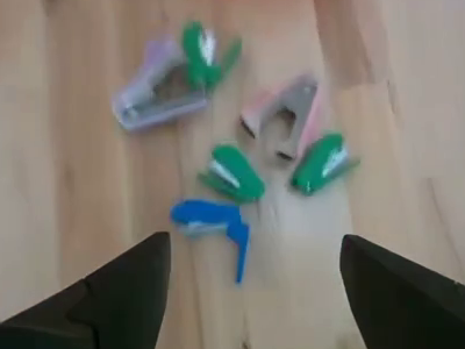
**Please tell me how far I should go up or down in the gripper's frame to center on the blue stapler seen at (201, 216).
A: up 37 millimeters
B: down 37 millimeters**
B: down 37 millimeters

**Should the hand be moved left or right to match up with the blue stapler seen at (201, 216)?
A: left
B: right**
A: left

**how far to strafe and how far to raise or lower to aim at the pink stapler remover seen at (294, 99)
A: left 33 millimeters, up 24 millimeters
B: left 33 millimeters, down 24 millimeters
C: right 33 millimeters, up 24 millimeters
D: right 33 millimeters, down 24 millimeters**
C: right 33 millimeters, up 24 millimeters

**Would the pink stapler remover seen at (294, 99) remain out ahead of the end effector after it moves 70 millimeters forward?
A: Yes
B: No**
A: Yes

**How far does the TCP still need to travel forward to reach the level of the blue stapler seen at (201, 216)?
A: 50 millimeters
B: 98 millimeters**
B: 98 millimeters

